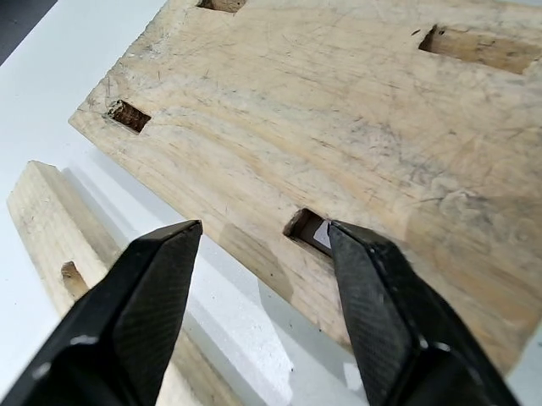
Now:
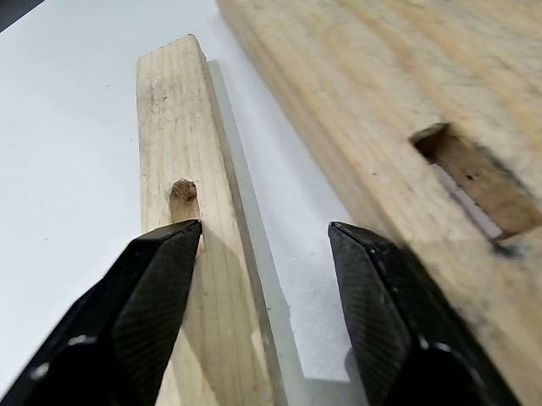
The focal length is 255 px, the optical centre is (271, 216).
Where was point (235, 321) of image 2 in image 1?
hidden
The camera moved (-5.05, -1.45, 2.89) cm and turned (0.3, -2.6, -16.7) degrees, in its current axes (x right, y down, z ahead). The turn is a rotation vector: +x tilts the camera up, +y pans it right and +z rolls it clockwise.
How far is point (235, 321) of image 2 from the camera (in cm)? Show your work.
In image 1: hidden, so can't triangulate
Depth by eye ≈ 8.3 cm
